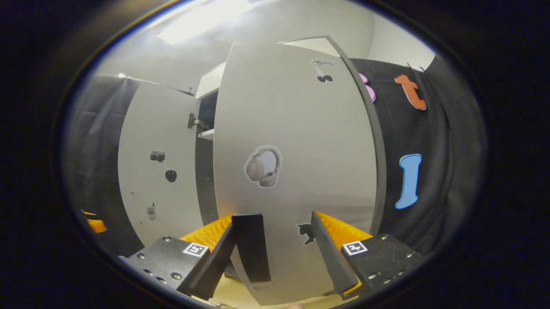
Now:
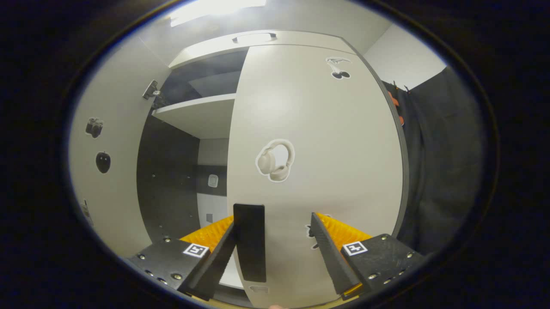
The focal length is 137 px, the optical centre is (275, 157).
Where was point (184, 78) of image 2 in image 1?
[213, 104]
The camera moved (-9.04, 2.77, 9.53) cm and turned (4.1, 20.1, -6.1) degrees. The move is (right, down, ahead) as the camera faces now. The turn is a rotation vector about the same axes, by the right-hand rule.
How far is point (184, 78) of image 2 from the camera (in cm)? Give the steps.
Match in image 1: (213, 104)
Lens distortion: too large to triangulate
Depth by eye ≈ 28.1 cm
